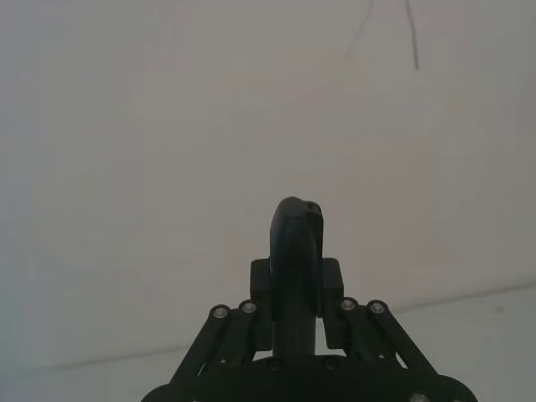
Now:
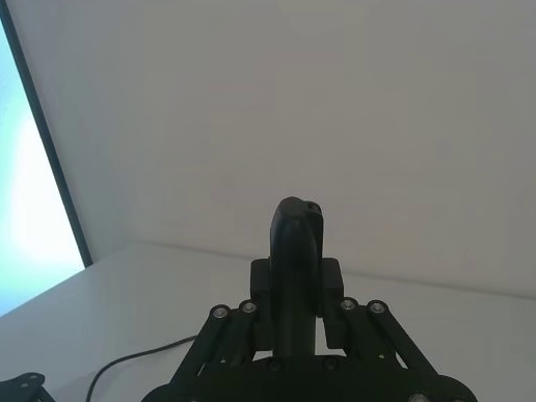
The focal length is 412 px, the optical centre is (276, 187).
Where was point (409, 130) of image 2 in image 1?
[271, 180]
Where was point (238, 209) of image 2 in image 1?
[131, 300]
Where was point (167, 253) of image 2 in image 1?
[66, 372]
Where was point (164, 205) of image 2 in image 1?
[51, 318]
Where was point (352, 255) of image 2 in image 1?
hidden
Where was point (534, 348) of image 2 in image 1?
[433, 352]
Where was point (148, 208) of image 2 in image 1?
[33, 327]
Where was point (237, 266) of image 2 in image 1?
[144, 362]
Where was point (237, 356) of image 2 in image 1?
on the gripper
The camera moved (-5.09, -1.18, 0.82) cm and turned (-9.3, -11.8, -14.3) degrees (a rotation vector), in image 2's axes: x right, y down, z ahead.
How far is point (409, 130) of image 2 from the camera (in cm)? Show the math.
Same point in image 1: (271, 180)
Lens distortion: small
With the camera's turn undone = (271, 180) rotated by (9.3, 11.8, 14.3) degrees = (367, 122)
Shift in x = 367 − 409 = -42 px
Pixels from centre = 367 − 276 = 91 px
Depth = (focal length × move right − pixels from centre × move ahead) / shift = (412 × (-5.09) − 91 × 0.82) / (-42) = (-2097.08 − 74.62) / (-42) = -2171.7 / (-42) = 51.7 cm
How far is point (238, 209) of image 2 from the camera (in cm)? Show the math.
Same point in image 1: (131, 300)
Lens distortion: small
With the camera's turn undone = (131, 300) rotated by (9.3, 11.8, 14.3) degrees = (209, 201)
Shift in x = 209 − 238 = -29 px
Pixels from centre = 209 − 276 = -67 px
Depth = (focal length × move right − pixels from centre × move ahead) / shift = (412 × (-5.09) − (-67) × 0.82) / (-29) = (-2097.08 − (-54.94)) / (-29) = -2042.14 / (-29) = 70.4 cm
